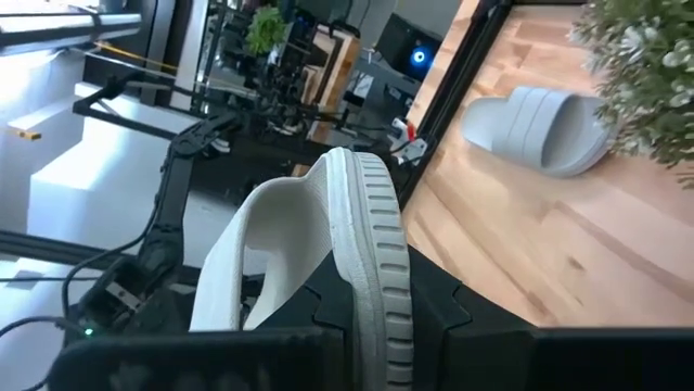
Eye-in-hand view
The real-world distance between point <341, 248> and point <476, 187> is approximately 53.9 centimetres.
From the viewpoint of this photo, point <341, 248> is 8.7 centimetres away.
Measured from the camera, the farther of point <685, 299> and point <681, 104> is point <685, 299>.
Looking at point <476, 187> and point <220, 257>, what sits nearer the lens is point <220, 257>.
